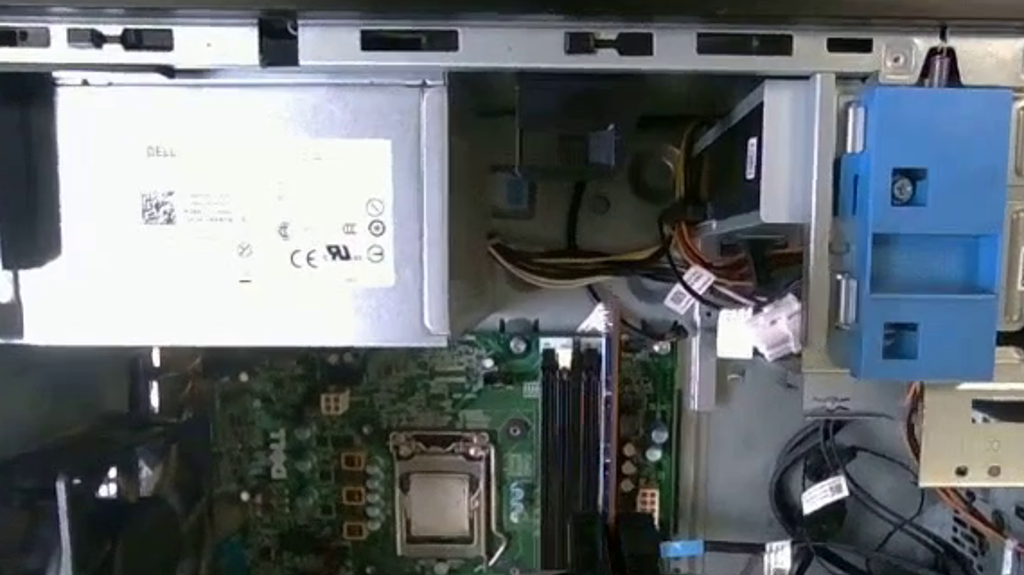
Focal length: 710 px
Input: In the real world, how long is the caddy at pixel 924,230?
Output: 0.081 m.
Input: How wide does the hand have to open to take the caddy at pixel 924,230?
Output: 0.045 m.
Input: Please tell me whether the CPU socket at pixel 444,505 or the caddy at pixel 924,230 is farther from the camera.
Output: The CPU socket.
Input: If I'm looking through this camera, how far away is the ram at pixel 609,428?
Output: 0.343 m.
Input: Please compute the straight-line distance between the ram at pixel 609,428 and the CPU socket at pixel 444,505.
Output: 0.094 m.
